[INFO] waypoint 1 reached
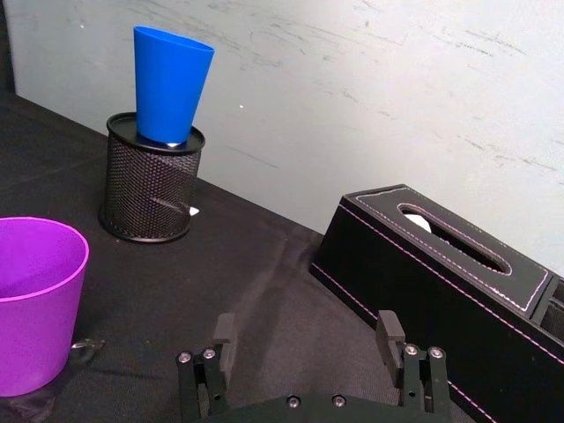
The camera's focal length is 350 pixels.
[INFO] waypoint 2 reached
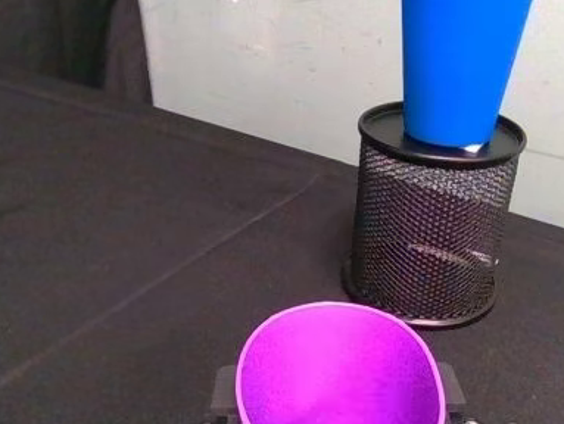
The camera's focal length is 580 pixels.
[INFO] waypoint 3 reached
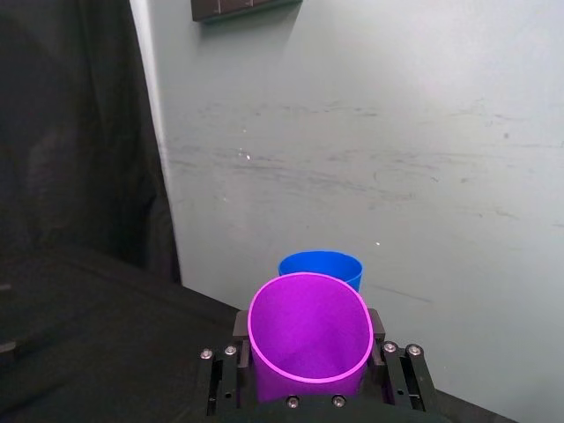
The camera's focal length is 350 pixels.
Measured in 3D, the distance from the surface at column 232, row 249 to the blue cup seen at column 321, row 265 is 0.658 metres.
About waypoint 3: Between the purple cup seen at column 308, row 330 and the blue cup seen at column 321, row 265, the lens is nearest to the purple cup.
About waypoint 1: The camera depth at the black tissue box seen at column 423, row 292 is 0.286 metres.
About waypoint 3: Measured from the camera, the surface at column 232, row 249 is 0.927 metres away.
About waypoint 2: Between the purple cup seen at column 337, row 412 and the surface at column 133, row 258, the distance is 0.219 metres.
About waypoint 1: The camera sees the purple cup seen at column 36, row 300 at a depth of 0.147 metres.
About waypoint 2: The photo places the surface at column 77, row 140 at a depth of 0.538 metres.
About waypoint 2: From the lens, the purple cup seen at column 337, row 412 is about 0.175 metres away.
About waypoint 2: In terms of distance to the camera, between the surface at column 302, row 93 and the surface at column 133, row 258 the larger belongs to the surface at column 302, row 93.
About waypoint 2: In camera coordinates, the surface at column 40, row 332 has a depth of 0.300 metres.
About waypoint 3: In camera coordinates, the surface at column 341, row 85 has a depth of 0.629 metres.
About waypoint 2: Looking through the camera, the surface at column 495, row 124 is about 0.308 metres away.
